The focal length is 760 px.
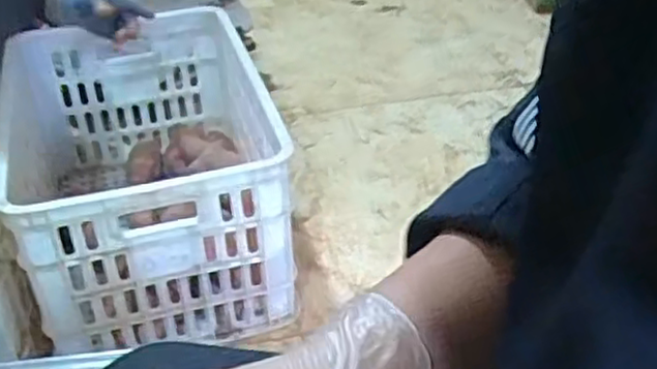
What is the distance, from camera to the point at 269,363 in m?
0.324

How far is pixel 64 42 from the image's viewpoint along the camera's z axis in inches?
43.88

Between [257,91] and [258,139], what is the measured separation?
0.080 m

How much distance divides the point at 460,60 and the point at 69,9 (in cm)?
84.4

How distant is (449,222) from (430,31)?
54.18 inches

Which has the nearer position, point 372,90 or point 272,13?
point 372,90

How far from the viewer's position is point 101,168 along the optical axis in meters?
1.259

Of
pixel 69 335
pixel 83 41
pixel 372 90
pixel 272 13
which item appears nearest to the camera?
pixel 69 335

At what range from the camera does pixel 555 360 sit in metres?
0.248

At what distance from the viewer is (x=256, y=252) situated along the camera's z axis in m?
0.963

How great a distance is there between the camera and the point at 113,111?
1238 mm

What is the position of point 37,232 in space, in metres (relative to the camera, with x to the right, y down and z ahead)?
(-0.312, 0.051, 0.820)

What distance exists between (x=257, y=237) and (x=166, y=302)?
0.141 meters

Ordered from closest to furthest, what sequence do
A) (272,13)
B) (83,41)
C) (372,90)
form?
(83,41) → (372,90) → (272,13)

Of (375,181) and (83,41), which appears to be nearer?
(83,41)

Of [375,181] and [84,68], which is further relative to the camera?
[375,181]

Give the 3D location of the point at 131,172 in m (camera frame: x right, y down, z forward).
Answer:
(-0.311, -0.020, 1.206)

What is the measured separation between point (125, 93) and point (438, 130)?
1.879 ft

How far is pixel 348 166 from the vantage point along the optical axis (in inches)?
52.97

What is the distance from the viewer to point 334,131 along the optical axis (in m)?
1.441

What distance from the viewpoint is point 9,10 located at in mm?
1098

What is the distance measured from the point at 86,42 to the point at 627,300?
1.050 metres

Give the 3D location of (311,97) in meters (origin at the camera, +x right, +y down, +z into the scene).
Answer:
(-0.033, -0.174, 1.516)
